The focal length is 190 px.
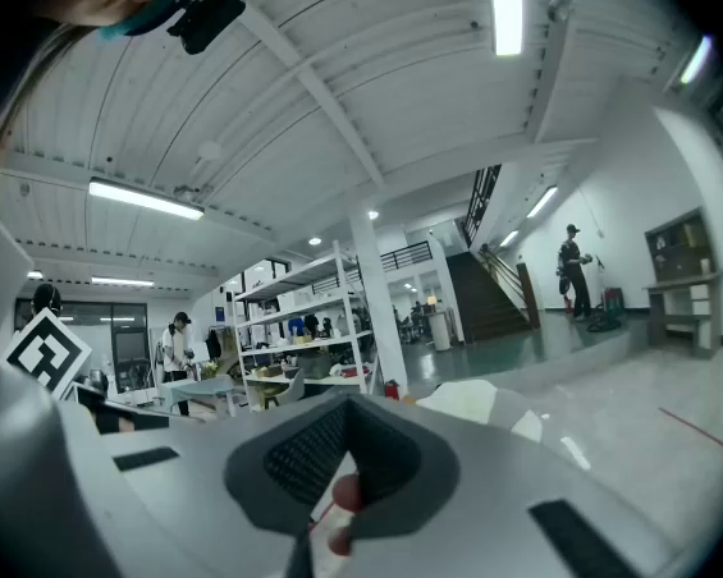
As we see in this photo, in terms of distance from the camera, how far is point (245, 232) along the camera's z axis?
239.3cm

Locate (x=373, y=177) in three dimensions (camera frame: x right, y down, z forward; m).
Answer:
(0.142, -1.290, 2.071)

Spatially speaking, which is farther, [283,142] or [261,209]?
[261,209]

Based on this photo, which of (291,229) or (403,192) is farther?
(291,229)

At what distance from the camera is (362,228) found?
7.702 feet

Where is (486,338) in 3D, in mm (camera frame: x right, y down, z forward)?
(2482, 945, 3404)

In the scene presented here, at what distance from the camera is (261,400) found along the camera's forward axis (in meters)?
2.121

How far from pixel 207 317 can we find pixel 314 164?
517.7 centimetres

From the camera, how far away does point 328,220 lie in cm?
258.1

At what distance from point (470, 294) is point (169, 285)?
7602 millimetres

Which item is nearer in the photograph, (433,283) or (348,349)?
(348,349)

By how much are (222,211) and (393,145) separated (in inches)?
88.05

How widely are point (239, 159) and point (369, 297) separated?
200.1 centimetres

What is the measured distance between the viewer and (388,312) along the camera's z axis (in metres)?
2.194

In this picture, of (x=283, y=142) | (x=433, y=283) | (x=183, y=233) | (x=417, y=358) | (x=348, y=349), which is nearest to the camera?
(x=283, y=142)

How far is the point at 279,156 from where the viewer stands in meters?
1.654

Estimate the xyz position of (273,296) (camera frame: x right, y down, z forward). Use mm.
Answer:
(-1372, 103, 2831)

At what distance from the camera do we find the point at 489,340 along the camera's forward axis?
3.156 meters

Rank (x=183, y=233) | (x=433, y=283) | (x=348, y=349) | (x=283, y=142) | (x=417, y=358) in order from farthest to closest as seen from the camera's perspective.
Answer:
1. (x=433, y=283)
2. (x=348, y=349)
3. (x=417, y=358)
4. (x=183, y=233)
5. (x=283, y=142)

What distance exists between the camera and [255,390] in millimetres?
2348

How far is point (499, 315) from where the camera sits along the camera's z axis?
3681mm

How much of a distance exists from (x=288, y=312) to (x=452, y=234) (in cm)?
714.2

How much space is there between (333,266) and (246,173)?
4.640 ft
